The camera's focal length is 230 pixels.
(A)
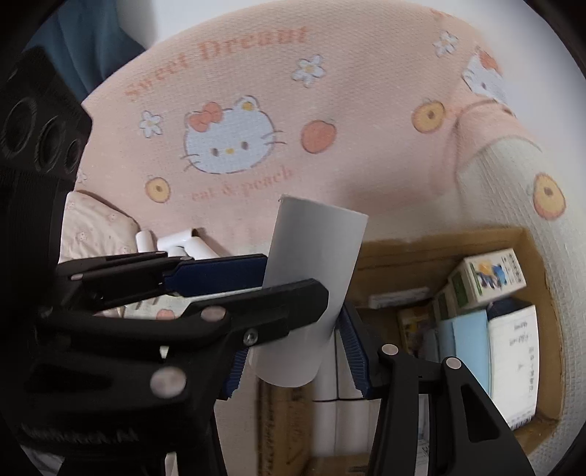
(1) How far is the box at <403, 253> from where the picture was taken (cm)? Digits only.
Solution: 19.7
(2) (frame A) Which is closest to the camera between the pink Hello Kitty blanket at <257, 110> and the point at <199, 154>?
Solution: pink Hello Kitty blanket at <257, 110>
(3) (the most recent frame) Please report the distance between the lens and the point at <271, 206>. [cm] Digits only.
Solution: 48.8
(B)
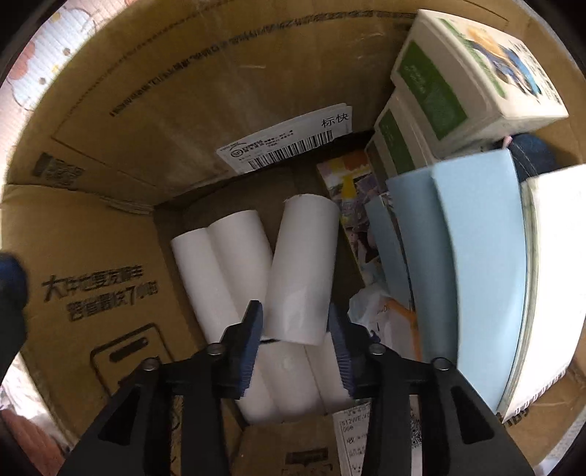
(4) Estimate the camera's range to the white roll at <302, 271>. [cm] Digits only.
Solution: 14.7
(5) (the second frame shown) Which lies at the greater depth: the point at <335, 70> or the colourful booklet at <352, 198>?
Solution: colourful booklet at <352, 198>
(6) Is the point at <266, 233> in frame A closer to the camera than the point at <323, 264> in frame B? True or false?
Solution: false
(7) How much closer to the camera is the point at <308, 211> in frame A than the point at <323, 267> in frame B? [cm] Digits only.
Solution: 4.9
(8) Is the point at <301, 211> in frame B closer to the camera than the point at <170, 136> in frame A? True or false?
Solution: true
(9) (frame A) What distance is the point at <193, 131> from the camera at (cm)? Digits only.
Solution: 36.0
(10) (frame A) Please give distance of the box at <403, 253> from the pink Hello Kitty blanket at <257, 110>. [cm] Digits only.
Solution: 32.2
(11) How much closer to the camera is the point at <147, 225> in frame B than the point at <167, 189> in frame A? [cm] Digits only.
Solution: 23.5
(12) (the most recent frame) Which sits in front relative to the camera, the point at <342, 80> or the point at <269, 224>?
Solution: point at <342, 80>
